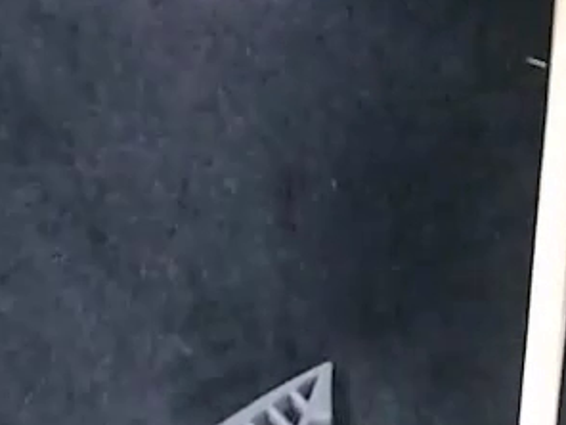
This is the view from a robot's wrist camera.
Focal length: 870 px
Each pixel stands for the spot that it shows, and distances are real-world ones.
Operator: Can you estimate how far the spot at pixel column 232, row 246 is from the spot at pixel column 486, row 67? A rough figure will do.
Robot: 0.05 m
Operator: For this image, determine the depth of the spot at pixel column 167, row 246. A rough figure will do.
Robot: 0.14 m.
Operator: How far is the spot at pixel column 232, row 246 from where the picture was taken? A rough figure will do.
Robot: About 0.14 m.
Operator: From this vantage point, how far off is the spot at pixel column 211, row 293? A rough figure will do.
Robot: The depth is 0.14 m.
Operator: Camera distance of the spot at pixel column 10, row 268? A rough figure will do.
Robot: 0.15 m or so.
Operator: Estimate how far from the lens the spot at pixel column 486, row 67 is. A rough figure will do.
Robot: 0.13 m.
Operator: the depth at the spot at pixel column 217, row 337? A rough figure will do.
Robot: The camera is 0.14 m from the spot at pixel column 217, row 337.
